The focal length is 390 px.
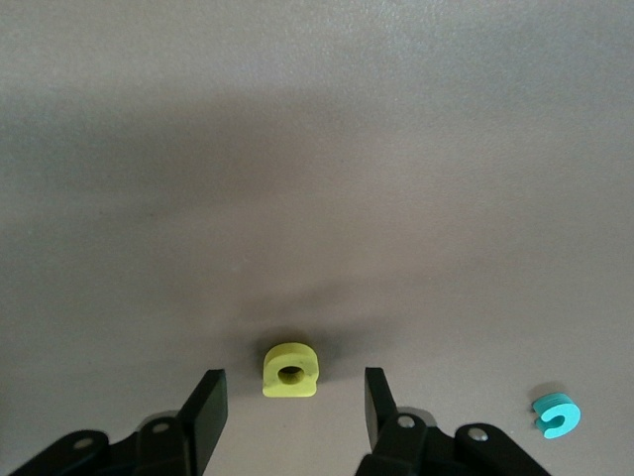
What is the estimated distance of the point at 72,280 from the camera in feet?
0.482

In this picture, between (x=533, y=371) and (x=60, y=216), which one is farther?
(x=533, y=371)

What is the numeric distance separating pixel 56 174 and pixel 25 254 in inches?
1.37

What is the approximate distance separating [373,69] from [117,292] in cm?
12.8

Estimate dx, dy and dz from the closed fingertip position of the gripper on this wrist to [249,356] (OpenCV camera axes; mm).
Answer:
(-21, -11, 7)

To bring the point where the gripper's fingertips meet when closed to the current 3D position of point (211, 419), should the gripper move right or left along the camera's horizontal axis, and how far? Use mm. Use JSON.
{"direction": "left", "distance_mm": 29}

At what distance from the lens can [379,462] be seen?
0.089 m

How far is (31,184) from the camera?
5.18 inches

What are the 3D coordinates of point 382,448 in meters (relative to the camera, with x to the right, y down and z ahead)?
(0.016, 0.053, 0.097)

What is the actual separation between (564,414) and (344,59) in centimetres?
20.8

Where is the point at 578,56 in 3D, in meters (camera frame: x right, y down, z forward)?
(0.093, -0.067, 0.137)

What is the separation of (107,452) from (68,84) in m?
0.112

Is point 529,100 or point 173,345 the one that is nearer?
point 529,100

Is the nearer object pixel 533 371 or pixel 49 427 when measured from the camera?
pixel 49 427

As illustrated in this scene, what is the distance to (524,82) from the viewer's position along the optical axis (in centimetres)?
13.9

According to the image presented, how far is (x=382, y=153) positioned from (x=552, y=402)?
0.544 ft

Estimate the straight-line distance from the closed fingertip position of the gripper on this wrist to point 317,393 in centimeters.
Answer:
2.4

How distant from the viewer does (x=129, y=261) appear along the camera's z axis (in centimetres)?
14.7

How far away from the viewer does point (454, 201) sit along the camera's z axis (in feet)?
0.505

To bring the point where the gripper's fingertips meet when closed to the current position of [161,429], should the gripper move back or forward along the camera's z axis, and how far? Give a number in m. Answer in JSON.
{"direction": "back", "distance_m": 0.054}

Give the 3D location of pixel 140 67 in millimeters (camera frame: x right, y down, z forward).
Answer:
(-58, -56, 122)

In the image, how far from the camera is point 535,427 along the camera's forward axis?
0.215 metres

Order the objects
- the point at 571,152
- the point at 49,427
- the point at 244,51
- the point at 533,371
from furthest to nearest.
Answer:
the point at 533,371, the point at 49,427, the point at 571,152, the point at 244,51

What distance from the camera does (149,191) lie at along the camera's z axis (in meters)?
0.138

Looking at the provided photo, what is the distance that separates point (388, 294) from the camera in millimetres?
167

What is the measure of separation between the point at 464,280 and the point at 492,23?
0.327 feet

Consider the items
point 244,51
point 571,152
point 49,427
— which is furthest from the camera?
point 49,427
